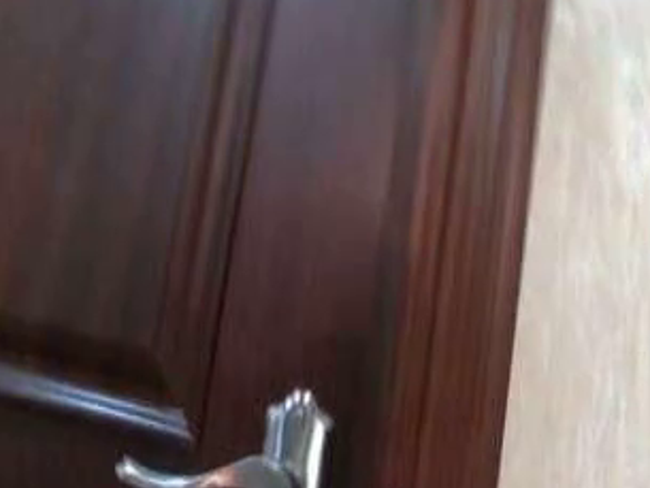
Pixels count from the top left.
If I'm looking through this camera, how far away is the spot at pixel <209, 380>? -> Somewhere near 47.6 cm.
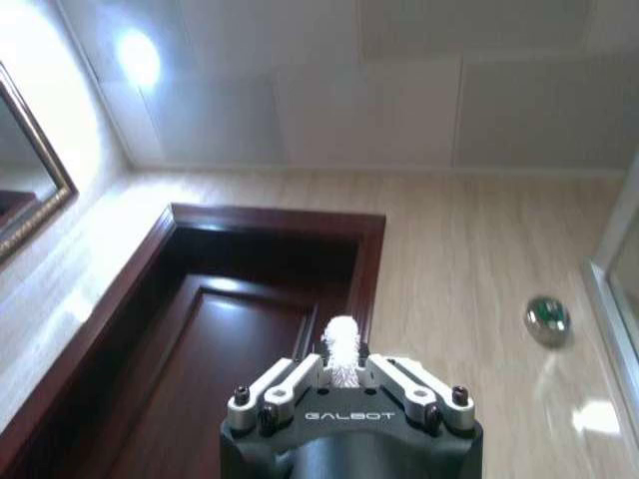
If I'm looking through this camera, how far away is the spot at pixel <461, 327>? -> Somewhere near 78.2 cm.
